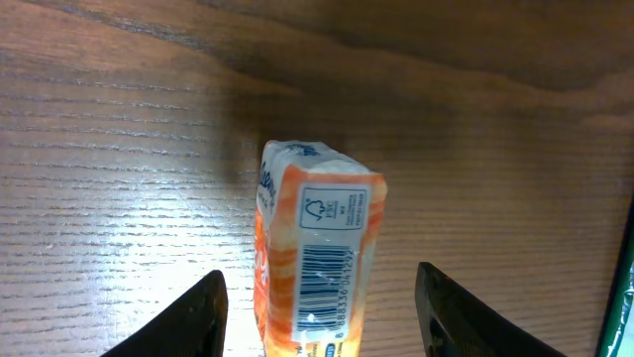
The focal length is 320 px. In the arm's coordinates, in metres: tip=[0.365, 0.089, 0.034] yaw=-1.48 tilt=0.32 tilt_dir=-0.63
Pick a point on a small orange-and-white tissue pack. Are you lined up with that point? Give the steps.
Small orange-and-white tissue pack: at (322, 193)
Going straight down, the gripper lands at: (313, 295)
Offset right in the image: about -0.001 m
Offset up in the image: about 0.034 m
Image right, in the arm's axes = (cos(yaw), sin(yaw)) = (cos(-1.48), sin(-1.48)) = (0.091, -0.996)
Image up, in the arm's axes = (-sin(yaw), cos(yaw)) = (0.996, 0.091)
Move = offset right * image right + offset up * image up = -0.001 * (0.091, -0.996) + 0.034 * (0.996, 0.091) = (0.034, 0.004) m
Target = tip + move = (0.365, 0.089) + (0.034, 0.004) = (0.399, 0.093) m
Length of the move = sqrt(0.034^2 + 0.004^2) = 0.034 m
Lined up (within 0.02 m)? 0.034 >= 0.02, so no
